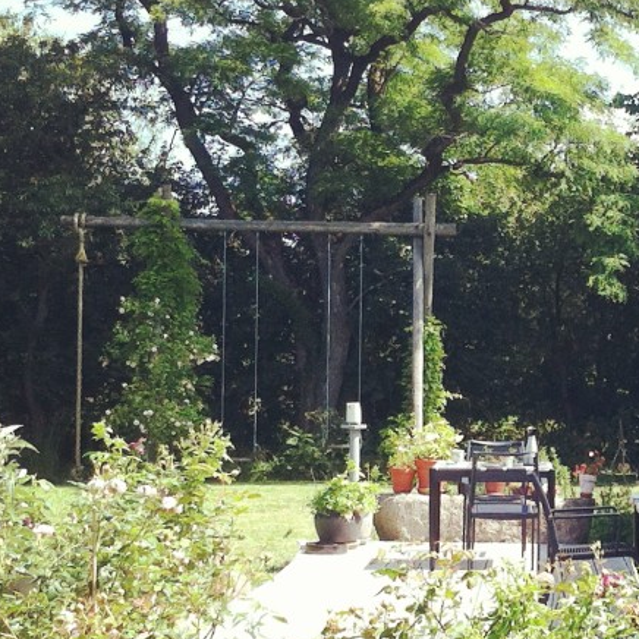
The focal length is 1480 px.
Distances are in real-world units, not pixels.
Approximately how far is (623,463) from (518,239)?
5.27 metres

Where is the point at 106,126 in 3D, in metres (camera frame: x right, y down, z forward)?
(-3.53, -3.20, 25.40)

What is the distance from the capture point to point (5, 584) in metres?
4.20

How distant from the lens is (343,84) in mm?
23992

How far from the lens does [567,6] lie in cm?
2145

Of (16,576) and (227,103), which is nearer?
(16,576)

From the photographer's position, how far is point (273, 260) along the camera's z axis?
2426 cm

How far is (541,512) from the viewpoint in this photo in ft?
30.4

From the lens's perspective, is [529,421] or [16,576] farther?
[529,421]

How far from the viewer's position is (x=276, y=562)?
37.4 ft

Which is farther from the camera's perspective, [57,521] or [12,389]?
[12,389]

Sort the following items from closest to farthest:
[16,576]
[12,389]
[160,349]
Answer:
[16,576] → [160,349] → [12,389]

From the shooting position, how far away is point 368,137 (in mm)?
23127

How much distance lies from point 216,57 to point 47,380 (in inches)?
230

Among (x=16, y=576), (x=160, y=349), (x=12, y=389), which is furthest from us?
(x=12, y=389)

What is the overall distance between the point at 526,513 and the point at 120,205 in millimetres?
14276

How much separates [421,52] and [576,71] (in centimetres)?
250

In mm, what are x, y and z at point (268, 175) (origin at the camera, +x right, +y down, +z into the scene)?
(-810, -2357, 24602)

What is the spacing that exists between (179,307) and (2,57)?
642 cm

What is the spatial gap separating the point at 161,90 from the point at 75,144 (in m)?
2.02

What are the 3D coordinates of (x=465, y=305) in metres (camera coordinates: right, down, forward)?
(2.32, -0.22, 23.48)

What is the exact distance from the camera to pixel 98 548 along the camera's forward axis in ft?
14.6

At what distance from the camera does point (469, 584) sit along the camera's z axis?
4116 millimetres
